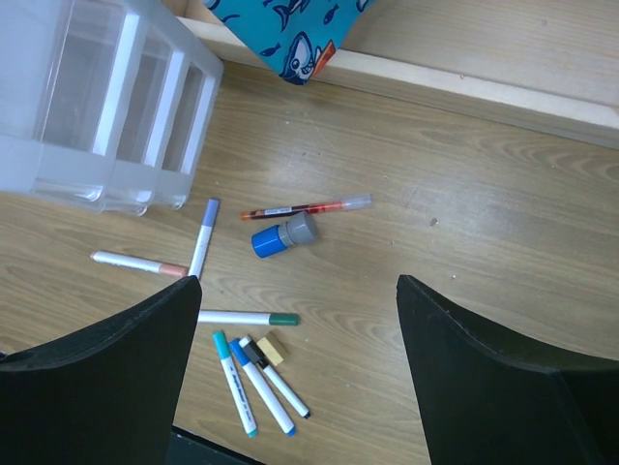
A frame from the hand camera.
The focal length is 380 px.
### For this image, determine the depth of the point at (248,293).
Estimated at 0.427 metres.

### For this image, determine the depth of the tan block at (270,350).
Estimated at 0.403 metres.

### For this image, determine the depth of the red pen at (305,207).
Estimated at 0.404 metres.

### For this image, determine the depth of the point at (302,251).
Estimated at 0.413 metres.

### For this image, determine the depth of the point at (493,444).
Estimated at 0.073 metres.

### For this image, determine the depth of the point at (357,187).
Estimated at 0.400 metres.

